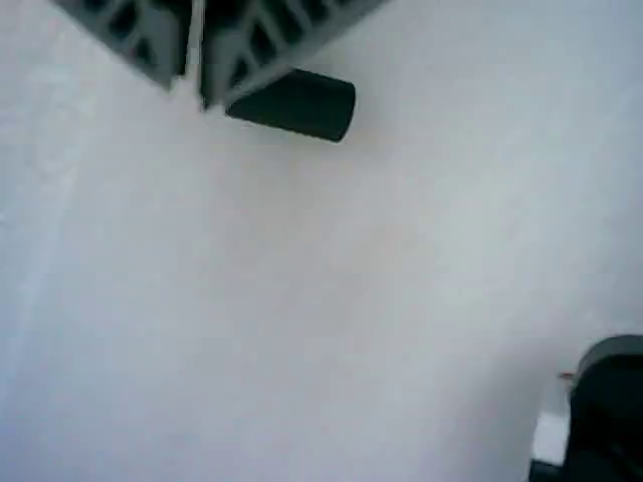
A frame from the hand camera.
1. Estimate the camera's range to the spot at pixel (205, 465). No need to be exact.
27 centimeters, roughly.
